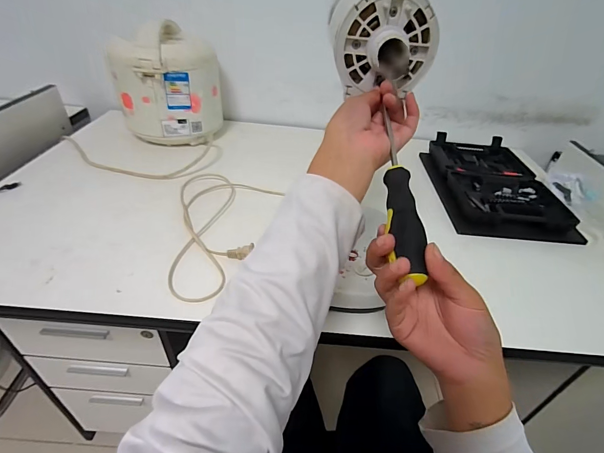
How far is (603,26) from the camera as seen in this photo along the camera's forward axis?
33.43 inches

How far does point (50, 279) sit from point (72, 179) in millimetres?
256

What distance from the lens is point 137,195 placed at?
2.087ft

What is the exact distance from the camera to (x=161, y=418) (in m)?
0.185

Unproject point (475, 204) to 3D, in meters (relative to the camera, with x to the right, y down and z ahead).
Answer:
(0.334, -0.042, 0.638)

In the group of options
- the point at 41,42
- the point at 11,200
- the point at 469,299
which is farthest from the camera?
the point at 41,42

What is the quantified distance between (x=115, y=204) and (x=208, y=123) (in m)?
0.314

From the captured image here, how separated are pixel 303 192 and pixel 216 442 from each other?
0.177 m

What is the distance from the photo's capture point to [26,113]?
2.480 ft

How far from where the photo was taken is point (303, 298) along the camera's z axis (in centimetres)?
24.0

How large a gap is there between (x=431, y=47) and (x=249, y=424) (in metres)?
0.371

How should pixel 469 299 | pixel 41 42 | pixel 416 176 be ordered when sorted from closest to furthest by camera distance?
pixel 469 299
pixel 416 176
pixel 41 42

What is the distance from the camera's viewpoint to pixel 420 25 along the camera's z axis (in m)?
0.334

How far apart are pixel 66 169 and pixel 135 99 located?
0.654 ft

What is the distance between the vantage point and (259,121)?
3.250 feet

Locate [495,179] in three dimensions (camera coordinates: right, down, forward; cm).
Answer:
(42.0, -10.0, 72.0)

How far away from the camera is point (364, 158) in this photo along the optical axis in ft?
0.922

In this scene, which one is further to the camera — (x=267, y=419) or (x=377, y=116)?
(x=377, y=116)

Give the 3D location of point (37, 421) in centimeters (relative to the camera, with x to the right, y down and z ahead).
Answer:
(-81.6, 60.5, 104.0)

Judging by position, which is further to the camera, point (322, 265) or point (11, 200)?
point (11, 200)

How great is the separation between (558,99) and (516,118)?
156 millimetres

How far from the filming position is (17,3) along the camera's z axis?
1511 millimetres
